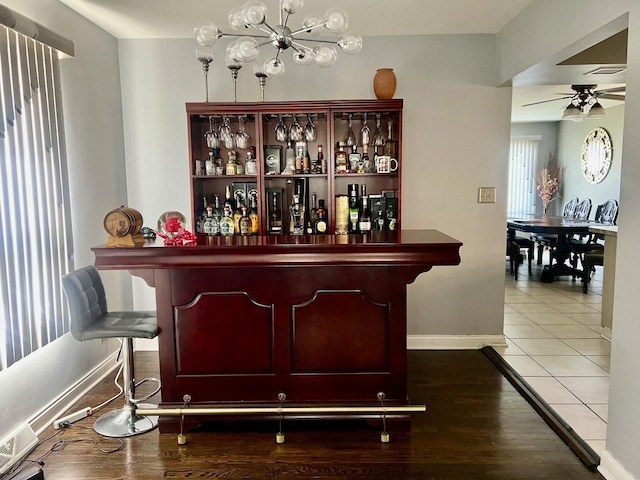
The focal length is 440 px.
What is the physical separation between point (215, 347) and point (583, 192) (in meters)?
8.31

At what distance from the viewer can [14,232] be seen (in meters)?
2.26

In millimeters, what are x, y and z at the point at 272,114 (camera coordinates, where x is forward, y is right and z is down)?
(3320, -359, -948)

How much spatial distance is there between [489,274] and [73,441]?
10.3 ft

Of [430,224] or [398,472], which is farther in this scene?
[430,224]

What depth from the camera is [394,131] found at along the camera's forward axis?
3465 mm

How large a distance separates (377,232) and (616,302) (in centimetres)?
128

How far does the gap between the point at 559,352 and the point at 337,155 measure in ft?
7.88

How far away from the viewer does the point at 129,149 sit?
142 inches

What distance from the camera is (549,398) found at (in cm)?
280

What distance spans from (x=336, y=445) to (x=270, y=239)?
1134 mm

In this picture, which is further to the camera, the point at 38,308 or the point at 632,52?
the point at 38,308

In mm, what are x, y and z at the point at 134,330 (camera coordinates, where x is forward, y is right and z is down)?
(2305, -972, 474)

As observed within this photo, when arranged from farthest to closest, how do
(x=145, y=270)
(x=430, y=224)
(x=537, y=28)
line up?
(x=430, y=224), (x=537, y=28), (x=145, y=270)

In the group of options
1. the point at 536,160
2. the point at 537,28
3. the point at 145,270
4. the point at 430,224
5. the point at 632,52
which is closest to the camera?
the point at 632,52

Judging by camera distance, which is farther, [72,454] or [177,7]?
[177,7]

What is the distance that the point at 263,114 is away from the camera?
3295 mm

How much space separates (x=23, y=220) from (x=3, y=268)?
0.29 metres

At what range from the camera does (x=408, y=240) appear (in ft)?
7.43

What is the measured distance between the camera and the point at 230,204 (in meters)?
3.45

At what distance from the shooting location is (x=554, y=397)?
281cm

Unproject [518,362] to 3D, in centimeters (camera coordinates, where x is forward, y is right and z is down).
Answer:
(338, 152, 94)

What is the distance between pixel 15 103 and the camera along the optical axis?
90.4 inches
